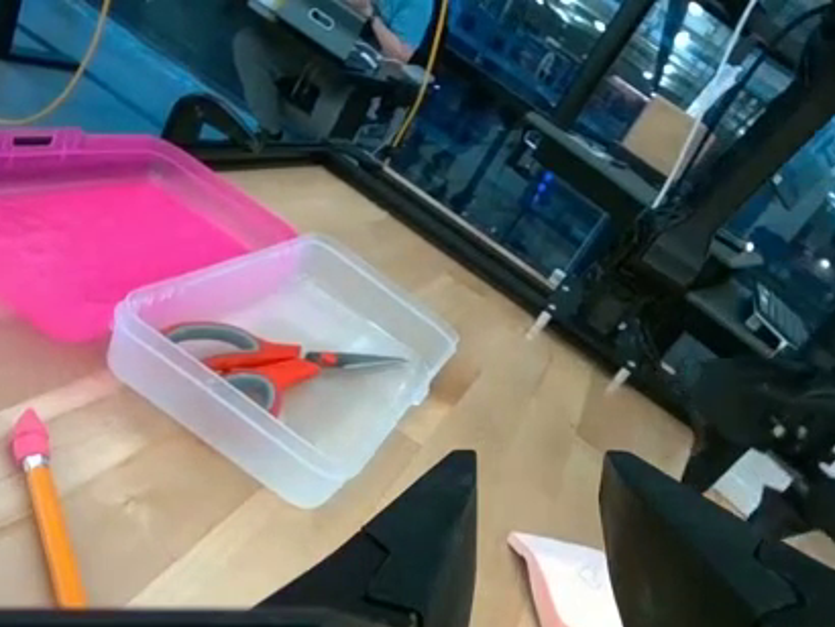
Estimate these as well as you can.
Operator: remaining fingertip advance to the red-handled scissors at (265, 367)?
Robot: 254 mm
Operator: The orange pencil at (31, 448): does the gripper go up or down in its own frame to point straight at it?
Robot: Down
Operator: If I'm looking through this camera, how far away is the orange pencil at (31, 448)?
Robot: 261 mm
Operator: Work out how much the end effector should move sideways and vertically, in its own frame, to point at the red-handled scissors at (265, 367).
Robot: Left: 131 mm, then down: 69 mm
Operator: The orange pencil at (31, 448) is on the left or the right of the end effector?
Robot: Left
